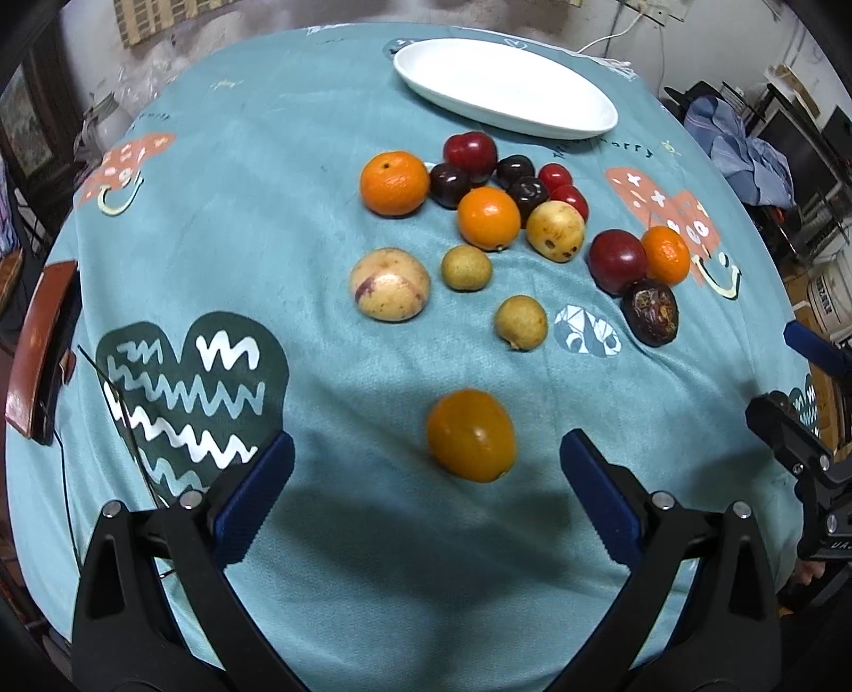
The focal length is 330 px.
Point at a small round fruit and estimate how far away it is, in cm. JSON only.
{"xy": [388, 284], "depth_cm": 15.5}
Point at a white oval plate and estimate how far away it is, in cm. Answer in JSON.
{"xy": [498, 85], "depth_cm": 29.6}
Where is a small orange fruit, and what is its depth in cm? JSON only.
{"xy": [489, 217], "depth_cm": 17.5}
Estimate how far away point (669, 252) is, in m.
0.179
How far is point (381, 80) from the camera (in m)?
0.277
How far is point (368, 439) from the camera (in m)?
0.148
